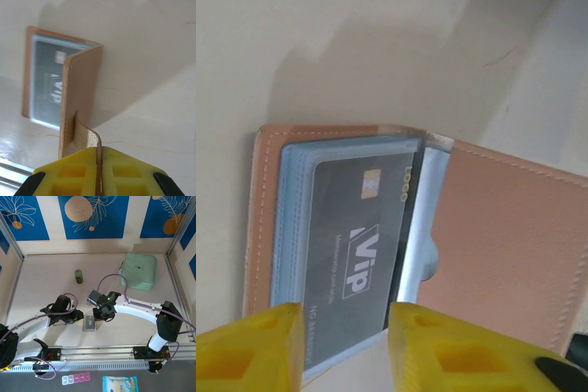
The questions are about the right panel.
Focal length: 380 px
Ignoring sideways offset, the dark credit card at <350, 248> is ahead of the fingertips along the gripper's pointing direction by 2 in.
